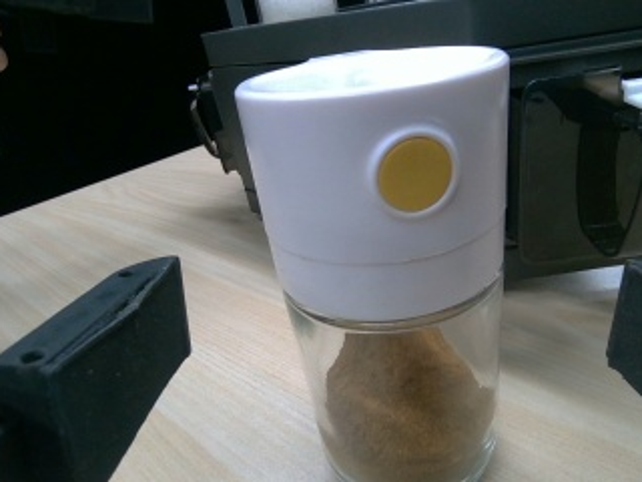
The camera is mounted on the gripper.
- Is distance camera to the round yellow button near [416, 173] smaller than 3 cm? Yes or no?
- no
- How much distance separates the camera from the surface at [428, 330]?
- approximately 10 cm
- If I drew a straight line from the surface at [428, 330] to the round yellow button near [416, 173], how long would it be?
- approximately 4 cm
- What is the direct line distance between the surface at [336, 189] and the surface at [508, 384]?
- approximately 13 cm
- Does the surface at [508, 384] or the surface at [378, 246] sit farther from the camera?
- the surface at [508, 384]
- dist the surface at [462, 296] to the surface at [604, 37]?
- approximately 13 cm
